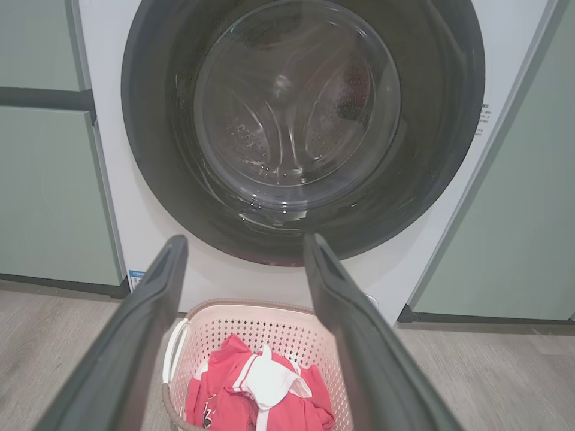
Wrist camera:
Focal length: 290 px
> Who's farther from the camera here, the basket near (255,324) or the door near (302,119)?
the basket
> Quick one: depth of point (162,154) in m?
approximately 0.430 m
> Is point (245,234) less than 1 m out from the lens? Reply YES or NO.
YES
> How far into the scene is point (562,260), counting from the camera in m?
approximately 0.650 m
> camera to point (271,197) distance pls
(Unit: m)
approximately 0.545 m
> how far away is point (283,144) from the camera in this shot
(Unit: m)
approximately 0.505 m
